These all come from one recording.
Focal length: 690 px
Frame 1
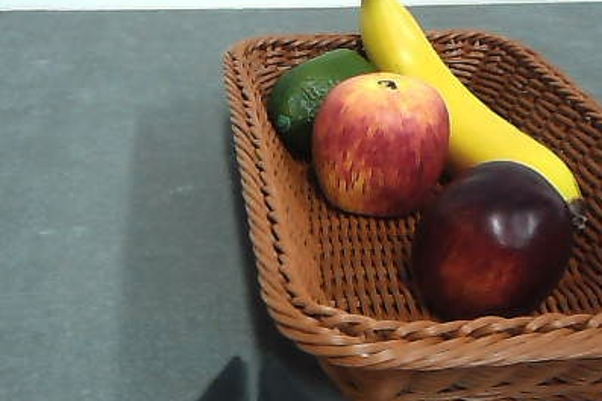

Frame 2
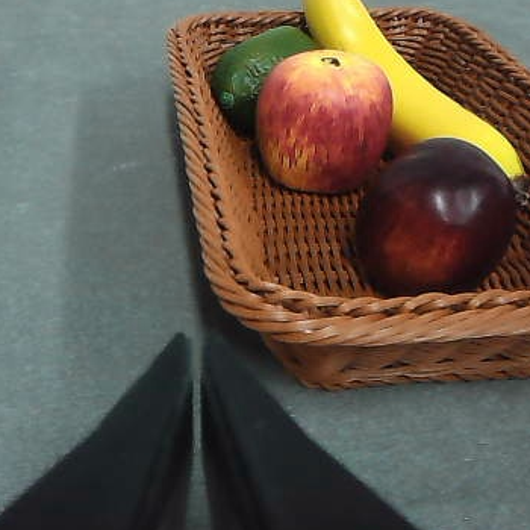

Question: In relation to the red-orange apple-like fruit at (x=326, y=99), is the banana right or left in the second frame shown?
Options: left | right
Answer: right

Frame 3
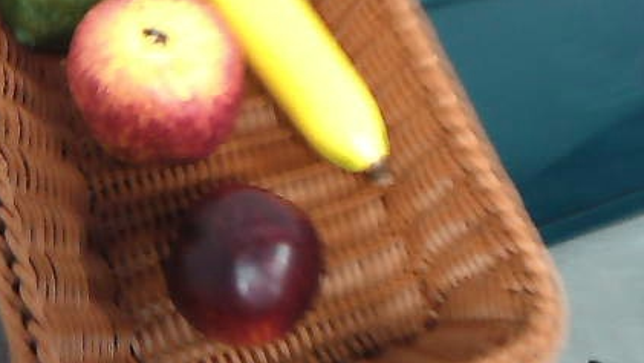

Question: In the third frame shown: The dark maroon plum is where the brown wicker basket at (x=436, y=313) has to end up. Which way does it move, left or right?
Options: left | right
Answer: left

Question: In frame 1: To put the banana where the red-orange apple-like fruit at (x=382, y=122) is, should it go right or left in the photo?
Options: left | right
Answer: left

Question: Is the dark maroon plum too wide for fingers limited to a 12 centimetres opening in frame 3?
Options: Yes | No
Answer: No

